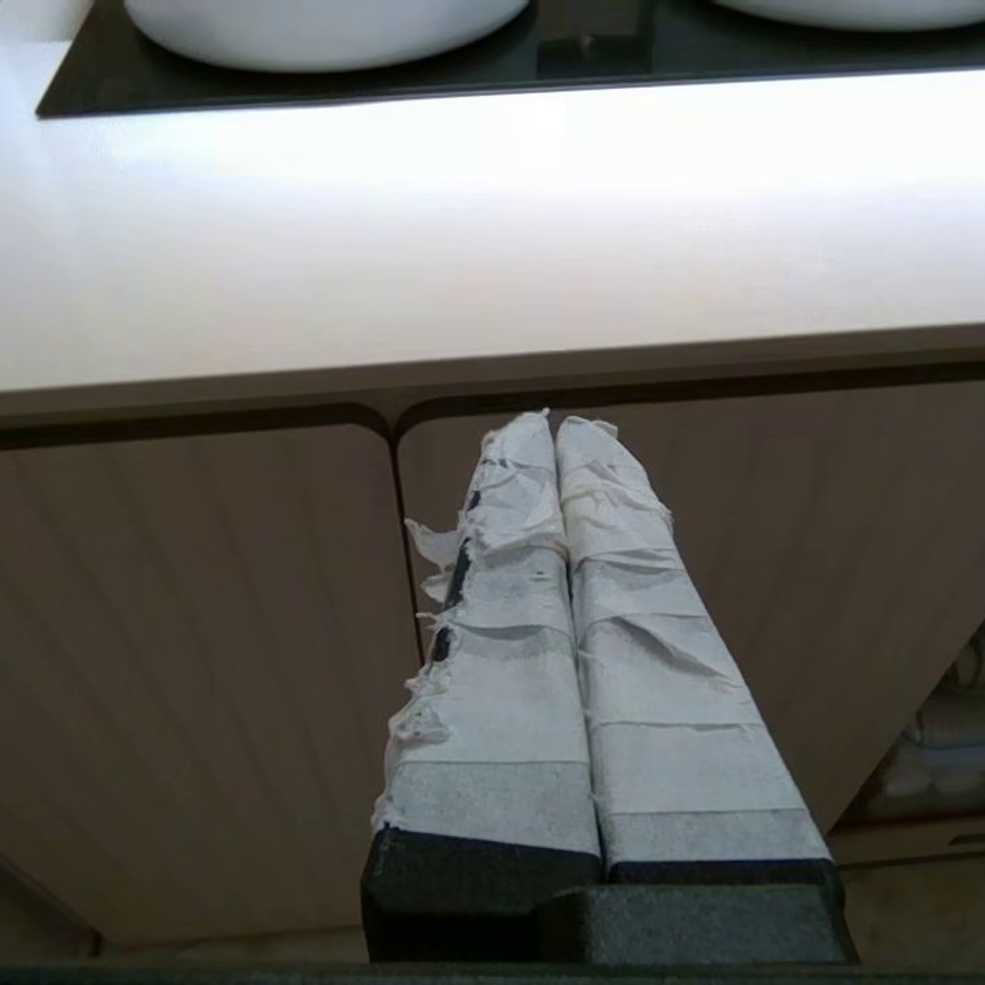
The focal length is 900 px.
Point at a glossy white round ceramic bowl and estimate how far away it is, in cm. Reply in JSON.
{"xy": [292, 38], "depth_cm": 61.0}
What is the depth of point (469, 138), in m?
0.581
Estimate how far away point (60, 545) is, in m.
0.510
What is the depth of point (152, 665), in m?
0.616
